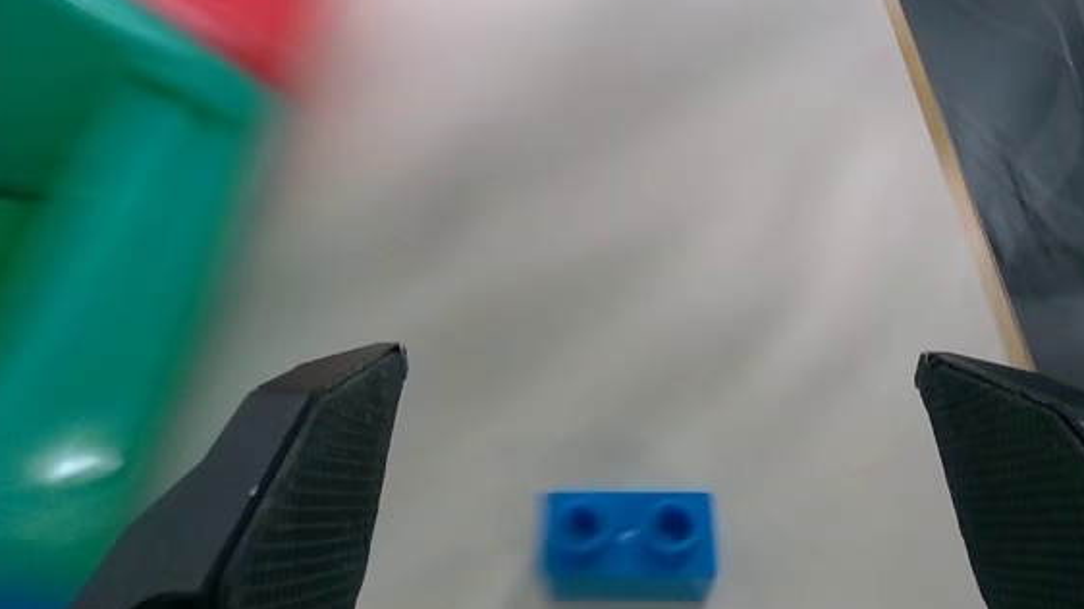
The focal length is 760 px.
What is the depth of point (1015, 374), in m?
0.090
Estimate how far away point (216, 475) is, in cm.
6.6
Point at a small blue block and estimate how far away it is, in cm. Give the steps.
Position in the image: (616, 544)
Edge pixels: (542, 546), (714, 546)
Size in the image = 714 - 542 = 172 px
Physical size: about 3.3 cm
Depth = focal length * physical size / size in the image = 760 * 3.3 / 172 = 14.6 cm
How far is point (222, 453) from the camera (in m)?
0.068
